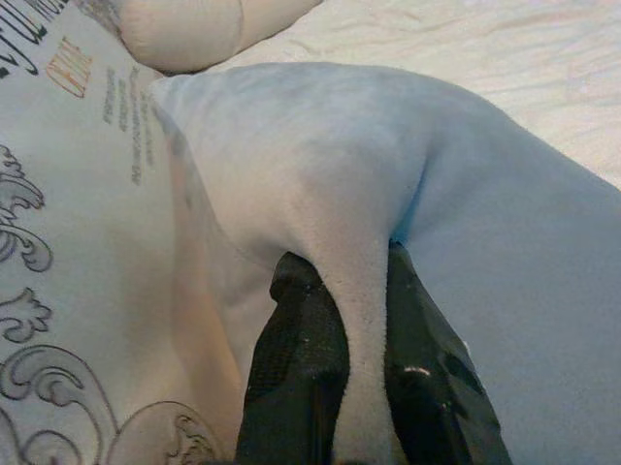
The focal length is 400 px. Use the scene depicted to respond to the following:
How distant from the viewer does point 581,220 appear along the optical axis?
12.7cm

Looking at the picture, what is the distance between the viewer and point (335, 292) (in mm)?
67

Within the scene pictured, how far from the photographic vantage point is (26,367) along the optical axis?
5.21 inches

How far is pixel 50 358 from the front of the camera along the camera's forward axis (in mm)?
140

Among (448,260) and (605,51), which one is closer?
(448,260)

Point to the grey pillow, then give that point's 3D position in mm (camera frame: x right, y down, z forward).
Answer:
(330,194), at (3, -7, 78)

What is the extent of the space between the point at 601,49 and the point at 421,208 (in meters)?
0.480

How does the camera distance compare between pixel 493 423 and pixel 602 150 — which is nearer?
pixel 493 423

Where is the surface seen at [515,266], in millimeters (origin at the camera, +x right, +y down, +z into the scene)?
(59, 10, 116)

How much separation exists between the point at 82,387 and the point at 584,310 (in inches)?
6.38

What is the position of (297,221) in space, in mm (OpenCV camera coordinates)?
(-3, -2, 75)

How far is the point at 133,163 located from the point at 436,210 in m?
0.230

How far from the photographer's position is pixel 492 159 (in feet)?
0.440

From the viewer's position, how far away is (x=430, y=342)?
61 millimetres

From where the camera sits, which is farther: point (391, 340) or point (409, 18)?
point (409, 18)

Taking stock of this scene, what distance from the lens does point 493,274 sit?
0.377 feet

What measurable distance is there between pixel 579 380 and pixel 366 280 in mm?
68

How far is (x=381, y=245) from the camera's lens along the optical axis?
75mm
